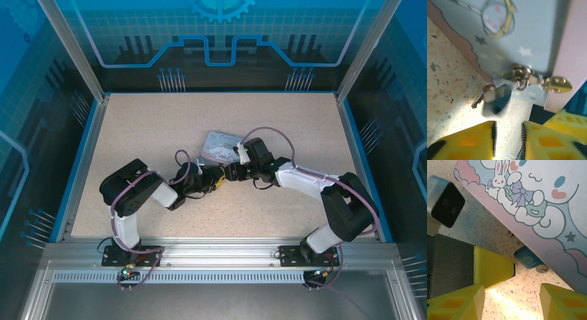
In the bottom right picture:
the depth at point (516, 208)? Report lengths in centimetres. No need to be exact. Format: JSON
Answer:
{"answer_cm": 9}
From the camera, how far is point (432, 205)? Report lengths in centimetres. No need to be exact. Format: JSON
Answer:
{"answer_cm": 13}
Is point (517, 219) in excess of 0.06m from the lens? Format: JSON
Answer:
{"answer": true}
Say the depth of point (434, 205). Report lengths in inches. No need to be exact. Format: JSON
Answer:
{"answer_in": 5}
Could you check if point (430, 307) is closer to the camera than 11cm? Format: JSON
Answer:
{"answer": true}
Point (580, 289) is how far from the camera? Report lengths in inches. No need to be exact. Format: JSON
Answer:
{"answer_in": 3}
